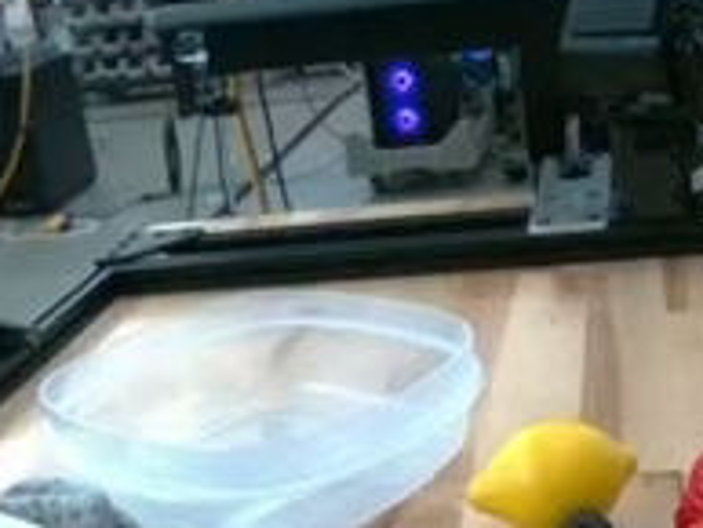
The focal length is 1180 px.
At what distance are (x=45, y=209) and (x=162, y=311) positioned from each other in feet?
11.692

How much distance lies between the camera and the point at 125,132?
15.789 feet

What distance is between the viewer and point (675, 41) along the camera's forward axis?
0.688 m

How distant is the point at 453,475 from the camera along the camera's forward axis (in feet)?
1.628

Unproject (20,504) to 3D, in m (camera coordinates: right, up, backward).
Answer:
(-0.121, -0.088, -0.434)

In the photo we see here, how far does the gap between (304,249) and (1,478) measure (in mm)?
309

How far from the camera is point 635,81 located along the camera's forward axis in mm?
707

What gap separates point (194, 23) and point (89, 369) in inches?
23.75

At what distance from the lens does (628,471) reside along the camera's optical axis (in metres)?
0.430

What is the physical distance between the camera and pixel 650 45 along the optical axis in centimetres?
67.7

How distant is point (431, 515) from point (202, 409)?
0.589 feet

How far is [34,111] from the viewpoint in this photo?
13.594 ft

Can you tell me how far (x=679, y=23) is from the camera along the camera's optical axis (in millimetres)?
684

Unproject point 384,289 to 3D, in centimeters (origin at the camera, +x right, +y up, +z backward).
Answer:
(2.2, -1.8, -76.2)

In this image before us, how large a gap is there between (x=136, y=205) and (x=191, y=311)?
339.1 cm

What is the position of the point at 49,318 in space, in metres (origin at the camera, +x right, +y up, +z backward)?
(-0.181, -0.035, -0.729)

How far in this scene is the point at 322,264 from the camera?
31.54 inches
